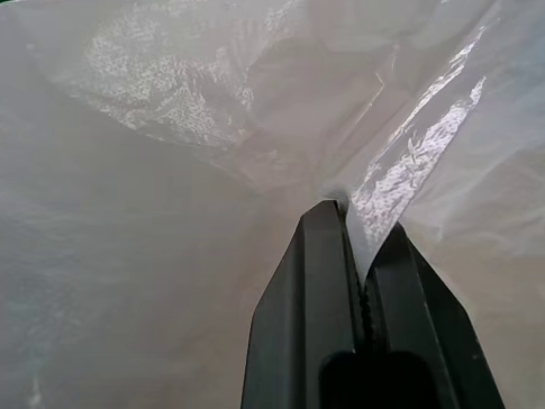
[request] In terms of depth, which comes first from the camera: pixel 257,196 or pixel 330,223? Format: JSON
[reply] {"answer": "pixel 330,223"}
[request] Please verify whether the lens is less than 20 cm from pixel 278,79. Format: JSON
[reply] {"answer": true}
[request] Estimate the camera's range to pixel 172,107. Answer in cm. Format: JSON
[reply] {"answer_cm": 11}
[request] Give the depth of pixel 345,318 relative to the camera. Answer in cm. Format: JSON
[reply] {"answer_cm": 6}
